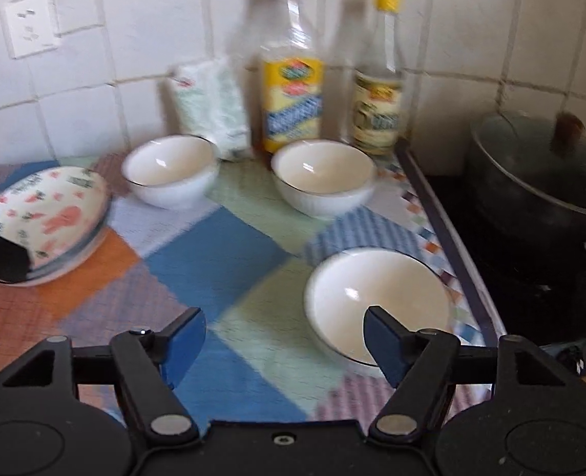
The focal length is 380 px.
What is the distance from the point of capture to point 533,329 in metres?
0.390

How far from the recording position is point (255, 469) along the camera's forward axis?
0.049 metres

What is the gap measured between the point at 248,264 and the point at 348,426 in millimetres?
346

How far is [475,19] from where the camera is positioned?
445 millimetres

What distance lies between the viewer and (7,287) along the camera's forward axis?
0.364m

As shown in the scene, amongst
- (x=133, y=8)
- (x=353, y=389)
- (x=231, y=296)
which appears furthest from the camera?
(x=133, y=8)

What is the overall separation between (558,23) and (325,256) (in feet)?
1.767

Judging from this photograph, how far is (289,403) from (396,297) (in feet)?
0.426

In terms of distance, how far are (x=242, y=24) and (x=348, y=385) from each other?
449 millimetres

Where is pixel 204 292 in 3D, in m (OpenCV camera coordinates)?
(-0.089, 0.055, 0.373)

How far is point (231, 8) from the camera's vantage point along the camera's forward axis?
17.09 inches

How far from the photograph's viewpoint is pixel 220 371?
309mm

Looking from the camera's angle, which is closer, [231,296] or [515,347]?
[515,347]

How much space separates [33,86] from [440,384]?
65.0 centimetres

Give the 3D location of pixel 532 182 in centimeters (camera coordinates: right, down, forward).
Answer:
(26.4, -5.9, 35.6)

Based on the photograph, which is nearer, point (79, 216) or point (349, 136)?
point (79, 216)

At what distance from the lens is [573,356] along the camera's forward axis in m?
0.360

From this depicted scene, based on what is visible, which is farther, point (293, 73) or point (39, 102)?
point (39, 102)

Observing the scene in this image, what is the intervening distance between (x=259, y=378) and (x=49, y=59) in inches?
20.87

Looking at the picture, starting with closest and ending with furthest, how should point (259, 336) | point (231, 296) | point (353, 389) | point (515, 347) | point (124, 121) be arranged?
point (515, 347) → point (353, 389) → point (259, 336) → point (231, 296) → point (124, 121)

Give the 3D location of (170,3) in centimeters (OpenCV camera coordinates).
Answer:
(-16.1, -31.1, 41.9)

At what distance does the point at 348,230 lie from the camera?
443 mm

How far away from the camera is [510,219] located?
38.9 centimetres
